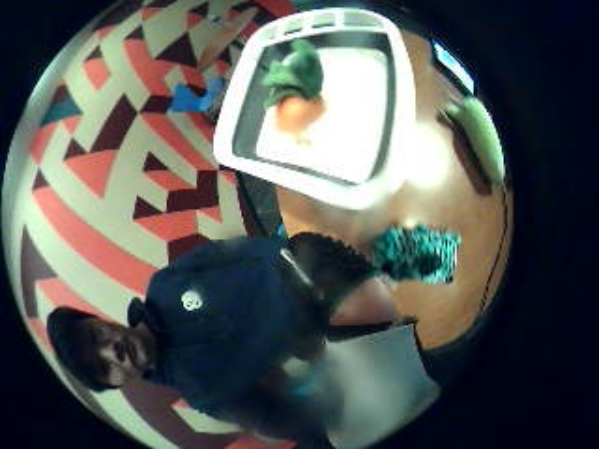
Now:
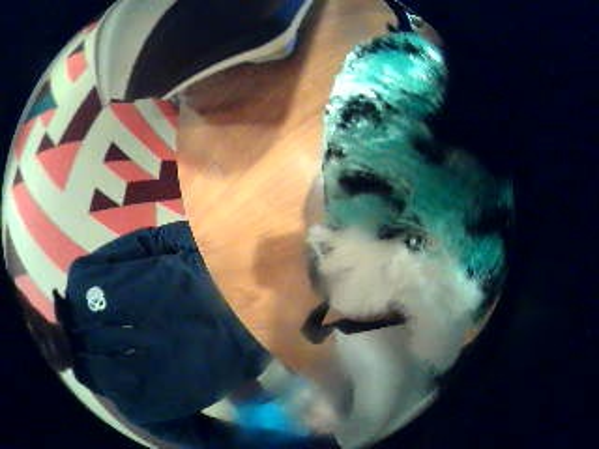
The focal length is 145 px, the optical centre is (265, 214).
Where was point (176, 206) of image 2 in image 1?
[216, 213]
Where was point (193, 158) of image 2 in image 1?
[305, 217]
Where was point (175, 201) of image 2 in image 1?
[214, 208]
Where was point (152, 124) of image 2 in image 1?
[186, 136]
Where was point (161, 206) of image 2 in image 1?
[202, 213]
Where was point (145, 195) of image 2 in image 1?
[186, 203]
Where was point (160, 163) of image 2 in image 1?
[196, 173]
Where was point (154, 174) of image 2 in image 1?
[192, 184]
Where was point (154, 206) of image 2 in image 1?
[195, 213]
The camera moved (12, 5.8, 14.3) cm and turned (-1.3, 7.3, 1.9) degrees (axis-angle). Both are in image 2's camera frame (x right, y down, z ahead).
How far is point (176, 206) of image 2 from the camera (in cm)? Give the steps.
Match in image 1: (216, 213)
Lens distortion: too large to triangulate
Depth by eye: about 118.0 cm
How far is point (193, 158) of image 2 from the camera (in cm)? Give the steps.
Match in image 1: (305, 217)
Lens distortion: too large to triangulate
Depth by eye: about 14.2 cm
